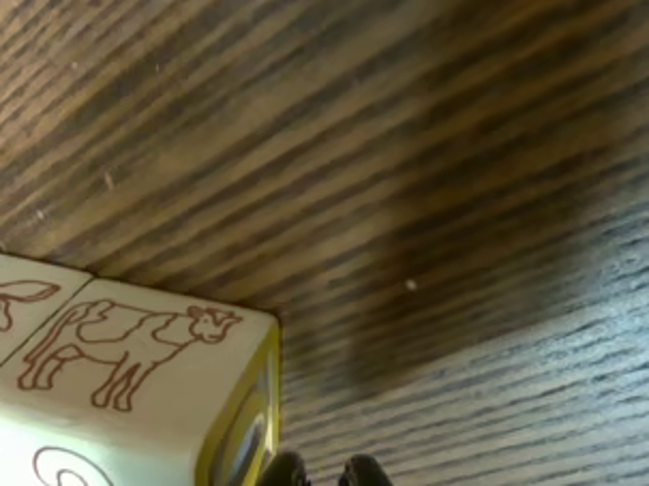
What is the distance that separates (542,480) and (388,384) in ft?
0.090

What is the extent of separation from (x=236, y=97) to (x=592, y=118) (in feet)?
0.139

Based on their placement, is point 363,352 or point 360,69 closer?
point 360,69

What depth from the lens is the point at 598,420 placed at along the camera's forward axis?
0.315ft

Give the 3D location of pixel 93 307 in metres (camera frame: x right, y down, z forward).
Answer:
(-0.034, 0.009, 0.102)

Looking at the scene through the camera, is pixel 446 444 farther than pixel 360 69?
Yes

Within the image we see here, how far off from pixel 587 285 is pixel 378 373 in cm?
3.3

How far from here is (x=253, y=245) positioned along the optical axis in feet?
0.321

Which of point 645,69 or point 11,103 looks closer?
point 645,69

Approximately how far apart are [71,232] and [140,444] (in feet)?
0.129

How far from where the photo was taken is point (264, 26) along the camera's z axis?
0.269 ft

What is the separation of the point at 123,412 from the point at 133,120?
0.038 metres

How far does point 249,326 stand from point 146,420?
21 millimetres

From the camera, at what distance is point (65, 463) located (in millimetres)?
86

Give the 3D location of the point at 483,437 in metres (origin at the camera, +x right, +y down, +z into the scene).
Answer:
(0.024, 0.029, 0.104)

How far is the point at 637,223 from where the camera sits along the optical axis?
0.081 m

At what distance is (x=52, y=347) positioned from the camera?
0.309 ft

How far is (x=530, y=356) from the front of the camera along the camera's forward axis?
9.4 centimetres

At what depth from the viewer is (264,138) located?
0.293 ft

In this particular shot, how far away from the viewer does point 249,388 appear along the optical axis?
0.095 metres

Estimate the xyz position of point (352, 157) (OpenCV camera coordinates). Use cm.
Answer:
(0.3, -1.1, 8.7)
